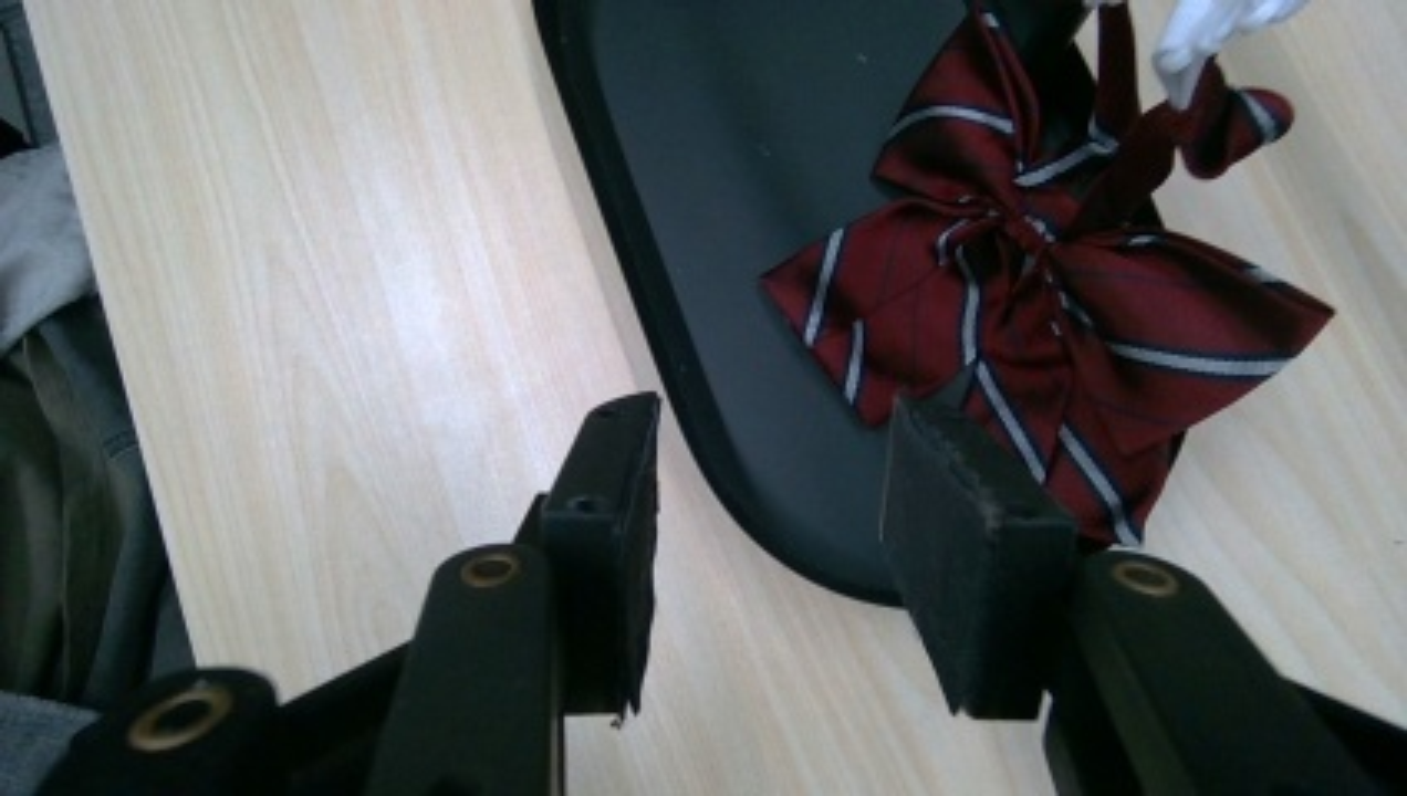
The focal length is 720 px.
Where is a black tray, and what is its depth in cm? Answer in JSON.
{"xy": [735, 94], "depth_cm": 25.6}
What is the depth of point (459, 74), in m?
0.27
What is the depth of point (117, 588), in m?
0.34
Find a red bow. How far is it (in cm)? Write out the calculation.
Pixel: (1110, 326)
Edge pixels: (898, 125), (1242, 390)
Size in pixels = sqrt((1242 - 898)^2 + (390 - 125)^2) = 434 px
Actual size: about 12.2 cm
Distance = focal length * actual size / size in pixels = 720 * 12.2 / 434 = 20.2 cm
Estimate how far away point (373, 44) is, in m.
0.28
